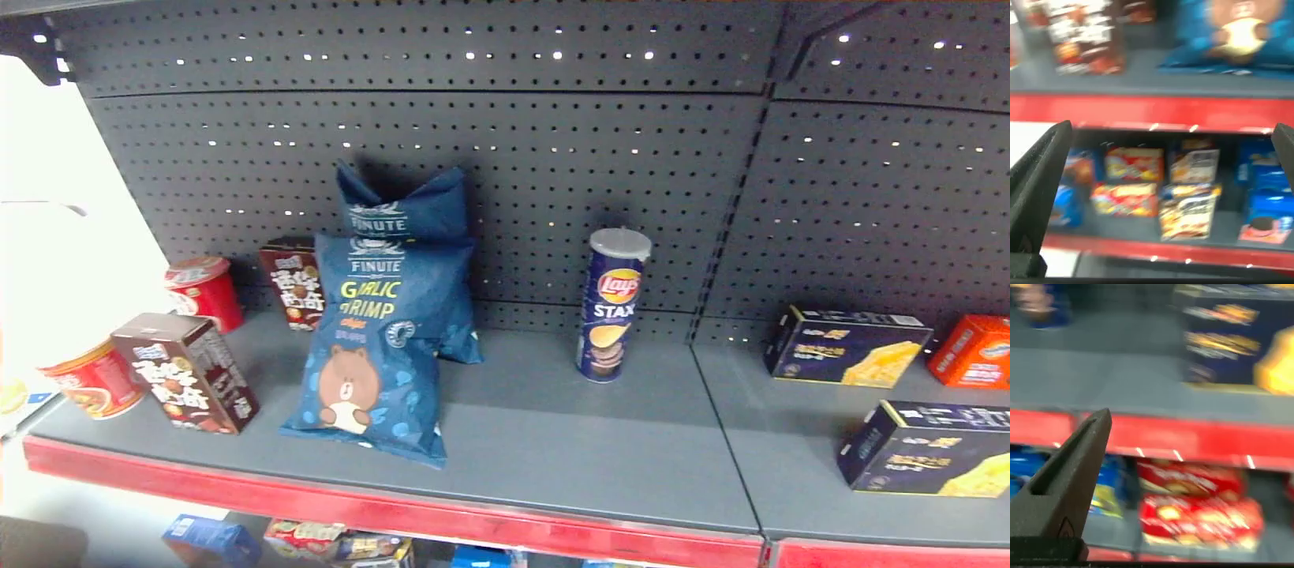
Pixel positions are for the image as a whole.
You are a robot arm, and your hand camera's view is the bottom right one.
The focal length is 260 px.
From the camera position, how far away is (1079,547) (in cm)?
6.7

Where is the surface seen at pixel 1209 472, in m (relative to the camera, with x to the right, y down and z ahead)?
(0.131, 0.106, 0.577)

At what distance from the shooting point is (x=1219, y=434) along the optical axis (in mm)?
279

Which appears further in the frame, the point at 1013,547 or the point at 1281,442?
the point at 1281,442

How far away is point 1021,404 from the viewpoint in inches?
12.78

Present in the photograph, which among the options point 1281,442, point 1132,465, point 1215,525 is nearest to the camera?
point 1281,442

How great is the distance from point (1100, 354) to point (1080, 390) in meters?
0.089

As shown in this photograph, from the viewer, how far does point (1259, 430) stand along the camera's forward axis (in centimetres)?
26.9

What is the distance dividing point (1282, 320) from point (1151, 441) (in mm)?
190

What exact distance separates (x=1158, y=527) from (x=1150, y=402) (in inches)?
13.25

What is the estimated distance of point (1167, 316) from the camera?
1.573 ft

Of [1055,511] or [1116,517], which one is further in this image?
[1116,517]

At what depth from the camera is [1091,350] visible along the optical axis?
1.338 ft

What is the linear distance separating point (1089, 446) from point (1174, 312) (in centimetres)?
45.4

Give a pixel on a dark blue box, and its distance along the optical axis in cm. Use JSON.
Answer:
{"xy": [1265, 348], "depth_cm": 27.3}

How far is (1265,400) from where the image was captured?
0.294 m

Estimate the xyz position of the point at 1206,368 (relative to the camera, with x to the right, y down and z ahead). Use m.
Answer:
(0.065, -0.069, 0.302)

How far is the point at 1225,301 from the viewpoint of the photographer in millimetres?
248
